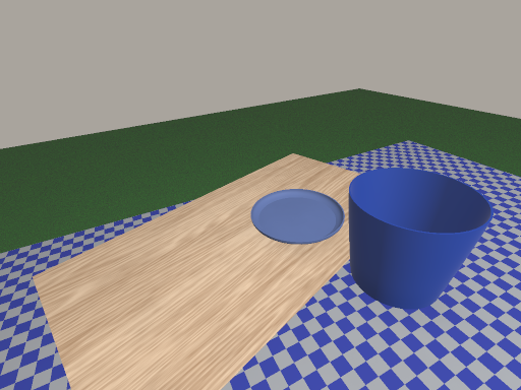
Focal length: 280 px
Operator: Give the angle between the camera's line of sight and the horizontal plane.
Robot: About 31 deg
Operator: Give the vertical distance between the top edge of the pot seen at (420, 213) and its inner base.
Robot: About 12.6cm
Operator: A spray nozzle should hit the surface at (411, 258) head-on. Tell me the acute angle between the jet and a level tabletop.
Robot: About 6 deg
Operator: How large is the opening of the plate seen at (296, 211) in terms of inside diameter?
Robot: About 16.4cm
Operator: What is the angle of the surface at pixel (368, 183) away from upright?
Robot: About 5 deg
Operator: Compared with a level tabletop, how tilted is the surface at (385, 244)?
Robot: About 84 deg
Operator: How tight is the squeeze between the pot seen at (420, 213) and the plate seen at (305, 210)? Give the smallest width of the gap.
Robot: About 4.0cm
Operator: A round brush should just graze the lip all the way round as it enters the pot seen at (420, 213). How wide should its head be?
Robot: About 14.2cm
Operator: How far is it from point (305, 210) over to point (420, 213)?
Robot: About 19.4cm
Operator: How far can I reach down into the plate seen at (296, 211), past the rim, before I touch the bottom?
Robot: About 1.2cm
